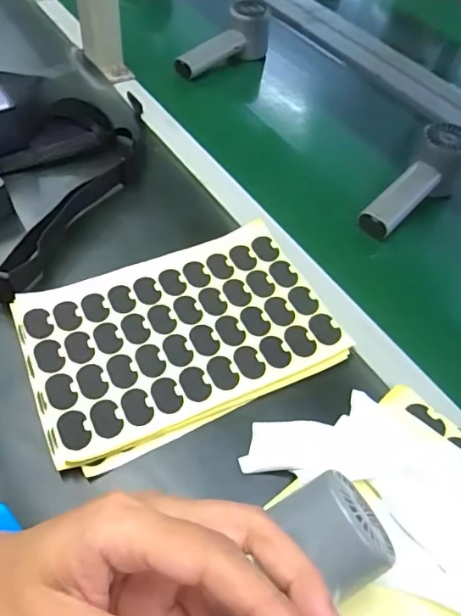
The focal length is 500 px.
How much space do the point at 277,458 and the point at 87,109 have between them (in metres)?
0.413

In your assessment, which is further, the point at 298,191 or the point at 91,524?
the point at 298,191

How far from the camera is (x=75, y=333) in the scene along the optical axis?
385mm

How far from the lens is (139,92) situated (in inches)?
24.18

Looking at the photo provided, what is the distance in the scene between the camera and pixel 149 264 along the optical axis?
0.433 meters

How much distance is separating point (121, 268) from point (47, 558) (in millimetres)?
291

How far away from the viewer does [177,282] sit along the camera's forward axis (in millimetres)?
422

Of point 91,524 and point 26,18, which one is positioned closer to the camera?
point 91,524

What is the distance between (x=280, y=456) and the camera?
0.330 meters

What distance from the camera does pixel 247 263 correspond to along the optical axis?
43.8 centimetres

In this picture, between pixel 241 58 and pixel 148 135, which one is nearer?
pixel 148 135

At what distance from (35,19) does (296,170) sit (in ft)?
1.472

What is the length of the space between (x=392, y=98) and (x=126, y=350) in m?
0.570

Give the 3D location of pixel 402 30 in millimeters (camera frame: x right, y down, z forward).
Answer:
(337, -544, 1003)

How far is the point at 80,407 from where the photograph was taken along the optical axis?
0.346 m

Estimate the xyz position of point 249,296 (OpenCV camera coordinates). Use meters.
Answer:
(0.016, -0.009, 0.413)

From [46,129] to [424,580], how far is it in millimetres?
525

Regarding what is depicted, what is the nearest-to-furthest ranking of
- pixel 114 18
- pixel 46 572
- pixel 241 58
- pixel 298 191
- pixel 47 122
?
pixel 46 572, pixel 47 122, pixel 114 18, pixel 241 58, pixel 298 191

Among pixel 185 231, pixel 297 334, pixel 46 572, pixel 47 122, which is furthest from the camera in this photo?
pixel 47 122

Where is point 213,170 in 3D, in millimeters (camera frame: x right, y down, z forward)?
(-18, -144, 533)

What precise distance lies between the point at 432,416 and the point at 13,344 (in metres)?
0.314

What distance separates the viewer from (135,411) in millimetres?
347

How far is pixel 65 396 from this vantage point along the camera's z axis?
0.351 meters
